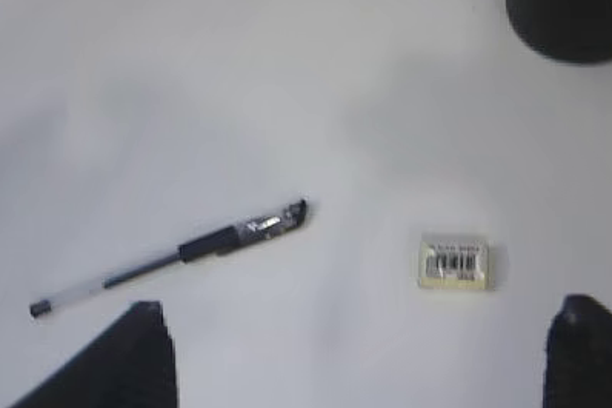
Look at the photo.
(1) Say how far the tool tip is from the eraser. Use centimeters. Reply in plain English.
Solution: Distance is 23.7 centimetres.
